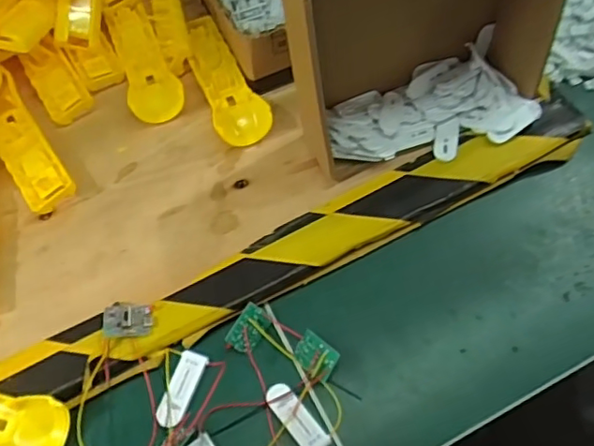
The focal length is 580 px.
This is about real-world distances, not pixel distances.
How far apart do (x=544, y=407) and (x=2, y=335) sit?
1.055m

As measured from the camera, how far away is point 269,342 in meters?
0.455

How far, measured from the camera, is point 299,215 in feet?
1.617

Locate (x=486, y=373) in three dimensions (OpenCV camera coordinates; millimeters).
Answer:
(145, 115, 441)

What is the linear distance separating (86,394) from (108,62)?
32.7cm

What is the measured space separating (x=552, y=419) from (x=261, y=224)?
940mm

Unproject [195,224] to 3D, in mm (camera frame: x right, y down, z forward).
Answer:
(-88, 1, 498)

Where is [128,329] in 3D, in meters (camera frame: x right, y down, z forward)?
(-0.129, 0.082, 0.444)

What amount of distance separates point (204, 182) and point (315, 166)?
0.327 ft

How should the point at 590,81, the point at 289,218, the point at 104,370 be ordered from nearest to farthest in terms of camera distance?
the point at 104,370
the point at 289,218
the point at 590,81

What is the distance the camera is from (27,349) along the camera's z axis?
45.5cm

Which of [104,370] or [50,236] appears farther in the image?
[50,236]

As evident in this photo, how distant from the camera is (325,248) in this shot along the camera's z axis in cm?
47.4

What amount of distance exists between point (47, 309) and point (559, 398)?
41.25 inches

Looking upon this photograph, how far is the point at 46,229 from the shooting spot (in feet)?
1.660

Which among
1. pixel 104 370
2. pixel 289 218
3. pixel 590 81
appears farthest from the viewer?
pixel 590 81

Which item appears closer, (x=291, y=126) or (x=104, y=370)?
(x=104, y=370)

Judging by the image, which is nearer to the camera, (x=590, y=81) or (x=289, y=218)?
(x=289, y=218)

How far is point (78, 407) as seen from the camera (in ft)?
1.406

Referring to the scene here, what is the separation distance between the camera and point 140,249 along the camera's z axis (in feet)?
1.611

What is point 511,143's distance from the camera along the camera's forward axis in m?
0.511

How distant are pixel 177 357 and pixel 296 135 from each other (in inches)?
8.66

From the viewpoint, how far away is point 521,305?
1.508 feet
